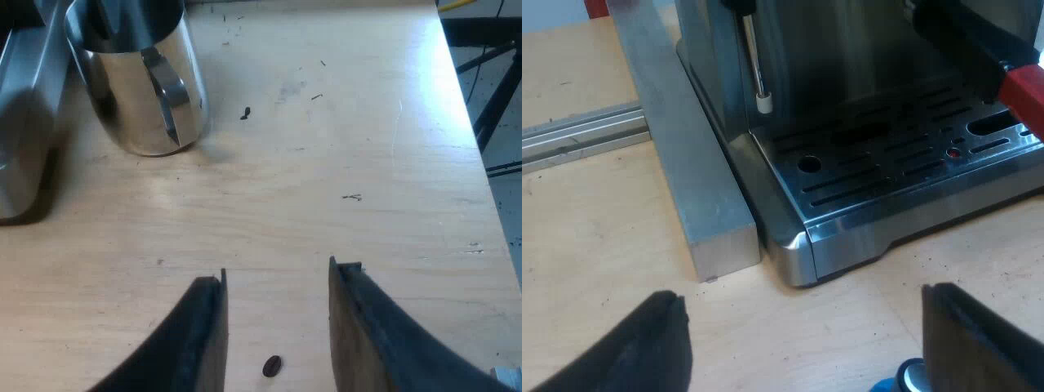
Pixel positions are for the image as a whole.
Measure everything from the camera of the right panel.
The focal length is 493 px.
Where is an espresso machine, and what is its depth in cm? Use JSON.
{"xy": [848, 220], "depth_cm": 35.9}
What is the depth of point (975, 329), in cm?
9.2
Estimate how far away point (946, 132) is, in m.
0.42
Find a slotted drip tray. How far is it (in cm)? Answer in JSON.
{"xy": [905, 155], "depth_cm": 39.9}
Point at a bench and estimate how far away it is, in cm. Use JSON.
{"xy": [595, 245], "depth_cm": 42.0}
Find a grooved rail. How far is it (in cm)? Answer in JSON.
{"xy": [579, 135], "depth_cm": 47.6}
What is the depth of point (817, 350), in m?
0.35
